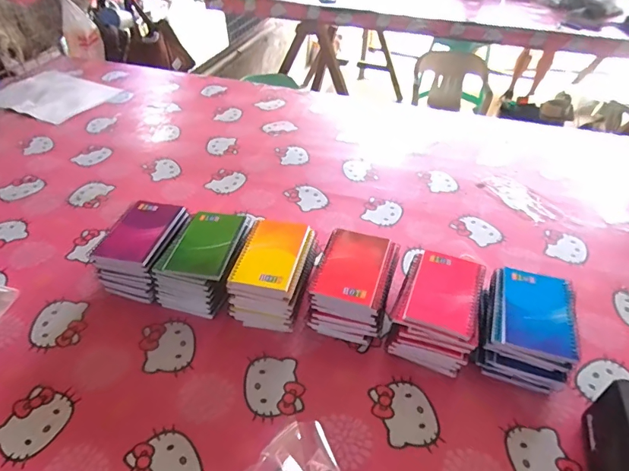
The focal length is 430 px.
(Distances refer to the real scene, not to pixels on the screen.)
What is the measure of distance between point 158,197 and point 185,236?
0.237m

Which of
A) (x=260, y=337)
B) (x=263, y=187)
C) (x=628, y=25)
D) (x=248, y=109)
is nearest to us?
(x=260, y=337)

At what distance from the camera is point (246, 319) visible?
60.8cm

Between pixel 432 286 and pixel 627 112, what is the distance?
2.205m

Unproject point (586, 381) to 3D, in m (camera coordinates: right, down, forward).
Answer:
(0.349, 0.188, 0.552)

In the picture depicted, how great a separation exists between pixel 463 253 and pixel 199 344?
1.484 feet

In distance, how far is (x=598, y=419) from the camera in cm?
46.5

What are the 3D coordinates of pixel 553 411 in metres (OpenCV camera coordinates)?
(0.291, 0.214, 0.522)

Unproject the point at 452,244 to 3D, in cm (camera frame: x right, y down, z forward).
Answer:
(24.0, 1.5, 74.6)

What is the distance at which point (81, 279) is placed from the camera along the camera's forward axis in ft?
2.183

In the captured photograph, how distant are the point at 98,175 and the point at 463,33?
1551mm

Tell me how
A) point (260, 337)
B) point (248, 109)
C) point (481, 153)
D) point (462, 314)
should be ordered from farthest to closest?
point (248, 109) → point (481, 153) → point (260, 337) → point (462, 314)

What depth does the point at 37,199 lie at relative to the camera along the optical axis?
32.06 inches

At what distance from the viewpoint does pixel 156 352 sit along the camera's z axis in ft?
1.864

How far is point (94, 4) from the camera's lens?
1.451 metres

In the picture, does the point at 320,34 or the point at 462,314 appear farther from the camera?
the point at 320,34

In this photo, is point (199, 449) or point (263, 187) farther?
point (263, 187)

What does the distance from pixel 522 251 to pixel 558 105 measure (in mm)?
1758

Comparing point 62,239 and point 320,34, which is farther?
point 320,34

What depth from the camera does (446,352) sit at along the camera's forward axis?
1.747 ft

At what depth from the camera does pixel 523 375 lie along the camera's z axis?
52.4 centimetres

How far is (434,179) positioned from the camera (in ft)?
2.908

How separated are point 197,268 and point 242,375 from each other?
0.156 metres
